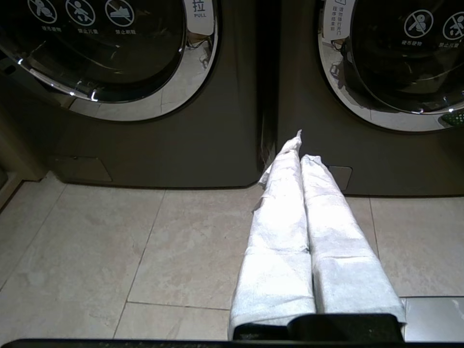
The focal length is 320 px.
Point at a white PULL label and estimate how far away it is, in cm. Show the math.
Pixel: (335, 29)
Edges: (323, 19), (350, 20)
Apparent span = √((350 - 323)² + (20 - 19)²) = 27 px
Real span ≈ 5.2 cm
Distance from the camera = focal length · real span / apparent span = 320 · 5.2 / 27 = 61.6 cm
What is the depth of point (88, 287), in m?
0.854
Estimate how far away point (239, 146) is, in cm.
91.5
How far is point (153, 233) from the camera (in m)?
0.958
